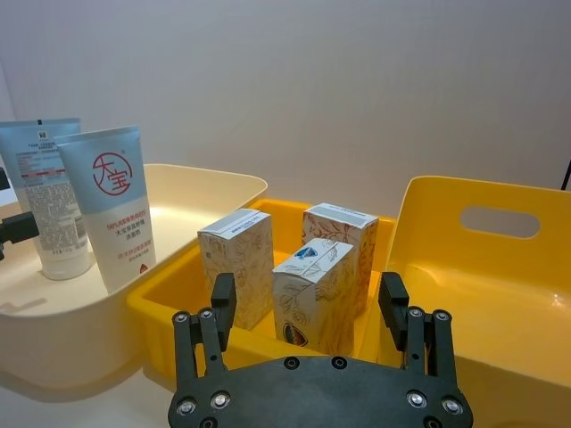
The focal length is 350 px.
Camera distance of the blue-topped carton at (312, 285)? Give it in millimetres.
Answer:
220 millimetres
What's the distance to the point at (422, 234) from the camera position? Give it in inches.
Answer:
16.4 inches
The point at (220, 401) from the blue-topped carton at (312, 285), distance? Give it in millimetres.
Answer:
120 millimetres
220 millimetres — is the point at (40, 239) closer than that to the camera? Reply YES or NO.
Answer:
NO
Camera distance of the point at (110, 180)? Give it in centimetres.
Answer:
30.4 centimetres
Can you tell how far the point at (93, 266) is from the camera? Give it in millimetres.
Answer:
427 millimetres
